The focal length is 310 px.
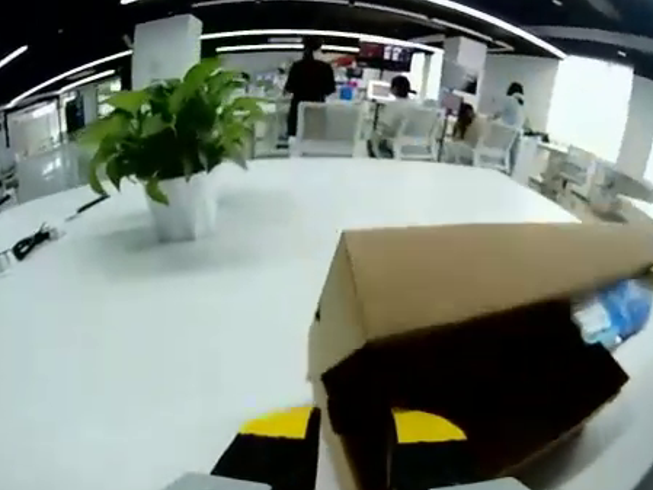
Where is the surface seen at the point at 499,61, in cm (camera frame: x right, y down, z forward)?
(336.5, -380.5, 467.2)

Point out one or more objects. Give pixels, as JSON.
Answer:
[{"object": "white round table", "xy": [89, 320]}, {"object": "brown cardboard shoe box", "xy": [474, 349]}]

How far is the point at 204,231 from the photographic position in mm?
582

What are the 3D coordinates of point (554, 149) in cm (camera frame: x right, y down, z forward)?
(319.6, -144.5, 333.3)

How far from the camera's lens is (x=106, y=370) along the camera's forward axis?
0.285 m

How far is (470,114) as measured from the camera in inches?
112.79

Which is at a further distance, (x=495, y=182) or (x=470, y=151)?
(x=470, y=151)

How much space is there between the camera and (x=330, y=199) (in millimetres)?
751

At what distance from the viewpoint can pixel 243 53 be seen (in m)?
5.629

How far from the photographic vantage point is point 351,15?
478.6 cm

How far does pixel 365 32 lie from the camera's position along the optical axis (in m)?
5.514

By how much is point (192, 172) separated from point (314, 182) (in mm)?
424

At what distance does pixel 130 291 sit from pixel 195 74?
14.38 inches

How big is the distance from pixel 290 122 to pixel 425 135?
1.220m

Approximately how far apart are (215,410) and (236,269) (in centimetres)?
25.1

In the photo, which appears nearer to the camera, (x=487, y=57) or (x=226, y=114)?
(x=226, y=114)

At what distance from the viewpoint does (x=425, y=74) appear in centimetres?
557.0

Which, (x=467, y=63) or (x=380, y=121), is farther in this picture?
(x=467, y=63)
